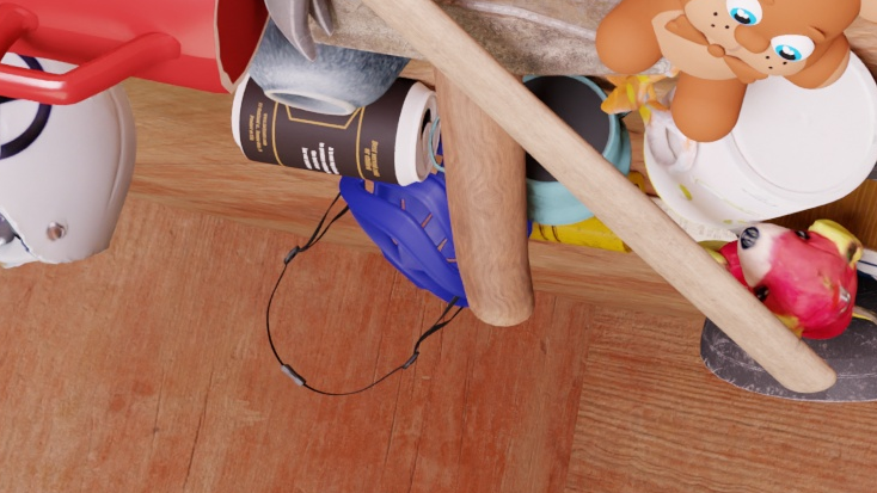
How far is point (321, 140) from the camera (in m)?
0.709
